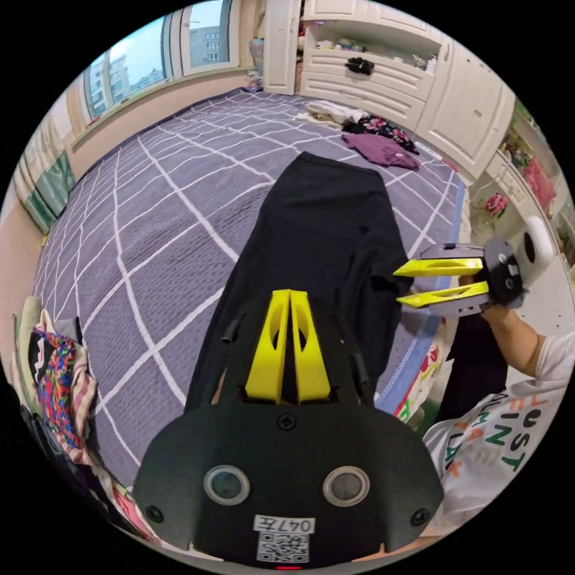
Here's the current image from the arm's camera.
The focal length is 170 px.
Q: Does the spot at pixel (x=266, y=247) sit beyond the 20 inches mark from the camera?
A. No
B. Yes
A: A
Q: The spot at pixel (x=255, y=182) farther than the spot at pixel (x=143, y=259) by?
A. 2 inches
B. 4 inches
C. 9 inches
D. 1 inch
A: B
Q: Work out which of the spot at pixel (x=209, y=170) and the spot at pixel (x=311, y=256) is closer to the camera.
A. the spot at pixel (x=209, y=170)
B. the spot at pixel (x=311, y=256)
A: B
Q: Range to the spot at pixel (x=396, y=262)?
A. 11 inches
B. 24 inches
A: A
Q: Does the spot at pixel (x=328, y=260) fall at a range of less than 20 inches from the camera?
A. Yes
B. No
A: A
